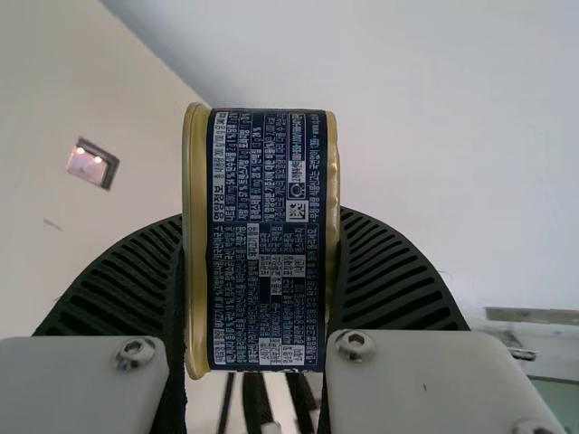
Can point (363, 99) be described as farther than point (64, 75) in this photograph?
Yes

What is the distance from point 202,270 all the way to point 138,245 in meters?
0.021

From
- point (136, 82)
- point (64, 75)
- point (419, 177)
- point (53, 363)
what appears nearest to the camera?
point (53, 363)

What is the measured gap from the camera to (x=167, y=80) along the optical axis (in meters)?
0.634

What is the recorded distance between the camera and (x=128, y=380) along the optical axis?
61 millimetres

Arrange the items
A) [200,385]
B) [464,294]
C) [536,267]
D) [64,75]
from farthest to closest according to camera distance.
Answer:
[464,294]
[536,267]
[200,385]
[64,75]

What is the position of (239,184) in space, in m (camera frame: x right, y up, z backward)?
(-0.015, 0.008, -0.105)

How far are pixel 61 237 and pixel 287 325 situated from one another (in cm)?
45.8

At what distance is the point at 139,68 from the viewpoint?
22.89 inches

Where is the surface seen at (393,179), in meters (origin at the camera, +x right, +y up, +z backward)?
(0.268, 0.082, -0.905)

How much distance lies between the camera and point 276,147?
0.106 meters

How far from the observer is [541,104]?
2.092 feet

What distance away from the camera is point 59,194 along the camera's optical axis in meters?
0.457

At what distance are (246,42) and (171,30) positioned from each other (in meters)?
0.129

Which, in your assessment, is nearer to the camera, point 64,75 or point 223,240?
point 223,240

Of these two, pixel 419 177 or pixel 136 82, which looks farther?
pixel 419 177

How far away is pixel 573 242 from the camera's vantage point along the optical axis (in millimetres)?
1025

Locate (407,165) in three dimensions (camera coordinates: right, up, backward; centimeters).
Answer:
(28.4, 11.1, -84.9)

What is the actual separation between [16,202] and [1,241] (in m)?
0.049

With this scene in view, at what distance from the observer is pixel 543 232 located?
1008 mm

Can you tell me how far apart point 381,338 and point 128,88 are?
0.605 meters

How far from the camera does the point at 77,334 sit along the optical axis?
0.249 ft

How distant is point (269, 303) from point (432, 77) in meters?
0.643
